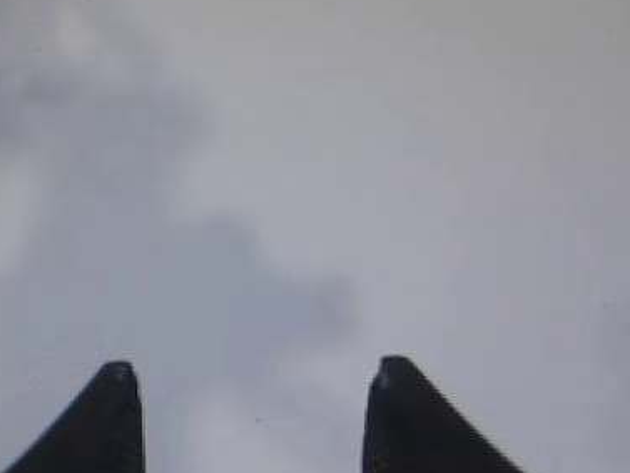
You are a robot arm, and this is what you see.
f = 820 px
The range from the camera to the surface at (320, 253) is 13 inches.
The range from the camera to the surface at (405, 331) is 13 inches.
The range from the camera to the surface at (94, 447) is 4 inches.
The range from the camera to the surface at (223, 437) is 12 inches.
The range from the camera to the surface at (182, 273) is 13 inches.
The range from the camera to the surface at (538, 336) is 13 inches.
